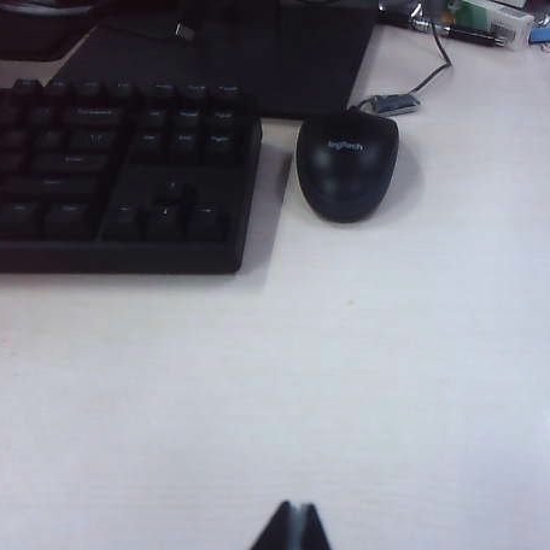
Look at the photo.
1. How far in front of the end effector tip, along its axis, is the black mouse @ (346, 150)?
About 25 cm.
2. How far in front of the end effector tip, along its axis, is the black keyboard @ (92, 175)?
About 21 cm.
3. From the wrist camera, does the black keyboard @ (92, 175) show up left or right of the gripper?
Left, I think.
